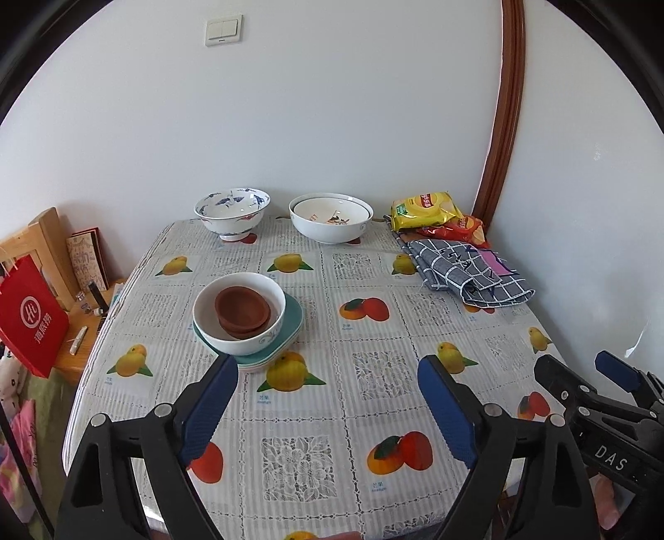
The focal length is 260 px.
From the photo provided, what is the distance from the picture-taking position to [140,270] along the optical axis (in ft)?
1.483

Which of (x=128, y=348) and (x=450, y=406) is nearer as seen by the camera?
(x=450, y=406)

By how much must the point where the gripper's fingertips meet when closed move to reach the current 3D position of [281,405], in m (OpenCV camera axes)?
(-0.057, 0.107, 0.157)

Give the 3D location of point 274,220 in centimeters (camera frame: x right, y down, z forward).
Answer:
(-14.1, -18.1, 65.0)

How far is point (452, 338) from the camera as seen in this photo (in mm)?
392

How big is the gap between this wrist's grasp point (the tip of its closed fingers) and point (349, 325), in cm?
27.1

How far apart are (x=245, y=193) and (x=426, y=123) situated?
1.745ft

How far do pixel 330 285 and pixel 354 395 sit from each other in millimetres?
217

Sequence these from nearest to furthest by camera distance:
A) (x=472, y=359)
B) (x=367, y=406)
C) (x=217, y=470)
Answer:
(x=217, y=470), (x=367, y=406), (x=472, y=359)

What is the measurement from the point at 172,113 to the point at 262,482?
2.530 ft

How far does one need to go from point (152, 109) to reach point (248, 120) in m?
0.282

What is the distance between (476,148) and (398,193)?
1.033ft

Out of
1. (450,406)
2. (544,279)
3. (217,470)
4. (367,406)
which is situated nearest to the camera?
(450,406)

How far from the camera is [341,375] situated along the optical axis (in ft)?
1.082

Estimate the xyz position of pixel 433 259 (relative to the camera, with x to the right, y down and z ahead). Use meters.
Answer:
(0.209, -0.059, 0.473)

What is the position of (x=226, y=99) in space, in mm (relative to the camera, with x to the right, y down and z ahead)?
(-249, -465, 462)

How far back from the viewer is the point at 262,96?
1.559ft

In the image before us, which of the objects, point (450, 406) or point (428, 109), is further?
point (428, 109)

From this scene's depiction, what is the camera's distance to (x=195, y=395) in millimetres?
80

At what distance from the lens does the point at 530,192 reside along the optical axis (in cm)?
52.5

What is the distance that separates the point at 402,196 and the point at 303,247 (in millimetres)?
360

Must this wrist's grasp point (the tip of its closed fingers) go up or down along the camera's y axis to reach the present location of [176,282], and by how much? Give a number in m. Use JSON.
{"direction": "up", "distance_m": 0.048}

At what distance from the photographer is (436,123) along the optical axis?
561 millimetres

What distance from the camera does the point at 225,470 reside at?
0.214 m

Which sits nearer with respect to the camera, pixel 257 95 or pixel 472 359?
pixel 472 359

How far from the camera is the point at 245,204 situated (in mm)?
610

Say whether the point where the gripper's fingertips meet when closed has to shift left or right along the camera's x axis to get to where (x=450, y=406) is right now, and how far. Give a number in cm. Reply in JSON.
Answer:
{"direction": "right", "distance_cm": 4.7}
